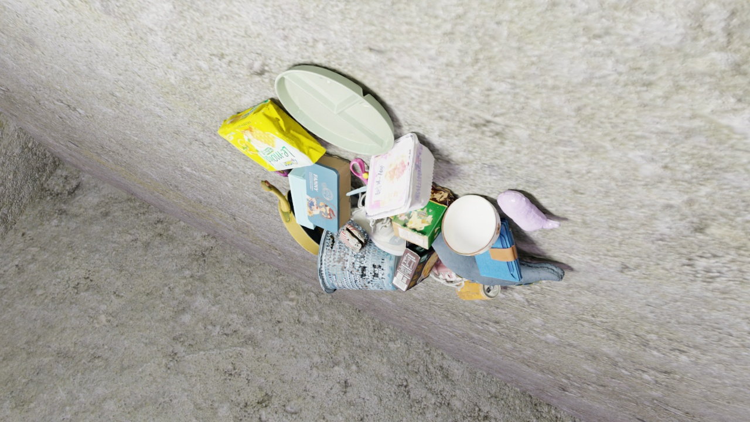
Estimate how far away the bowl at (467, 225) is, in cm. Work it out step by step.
Edges: (471, 194), (471, 255)
True size ≈ 11.6 cm
Apparent size = 255 − 194 = 61 px
Focal length ≈ 540 px
Distance from the camera = focal length × true size / apparent size = 540 × 11.6 / 61 = 102.7 cm
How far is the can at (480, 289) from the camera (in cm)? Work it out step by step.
Edges: (456, 288), (497, 295)
True size ≈ 11.2 cm
Apparent size = √((497 − 456)² + (295 − 288)²) = 42 px
Distance from the camera = focal length × true size / apparent size = 540 × 11.2 / 42 = 144.0 cm
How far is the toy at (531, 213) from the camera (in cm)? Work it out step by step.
Edges: (503, 191), (550, 228)
True size ≈ 10.4 cm
Apparent size = √((550 − 503)² + (228 − 191)²) = 60 px
Distance from the camera = focal length × true size / apparent size = 540 × 10.4 / 60 = 93.6 cm
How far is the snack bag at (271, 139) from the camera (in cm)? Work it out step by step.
Edges: (242, 111), (306, 166)
True size ≈ 17.8 cm
Apparent size = √((306 − 242)² + (166 − 111)²) = 84 px
Distance from the camera = focal length × true size / apparent size = 540 × 17.8 / 84 = 114.4 cm
